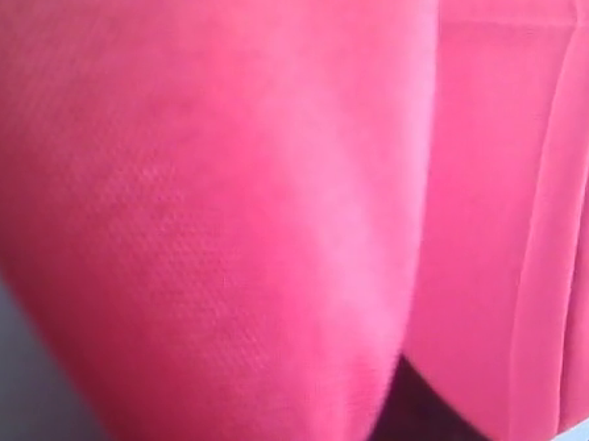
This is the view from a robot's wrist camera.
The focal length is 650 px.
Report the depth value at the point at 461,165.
32.6 centimeters
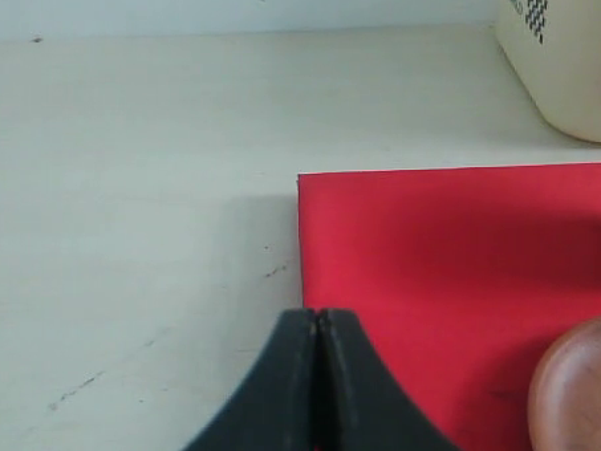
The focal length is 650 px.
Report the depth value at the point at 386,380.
9.2 centimeters
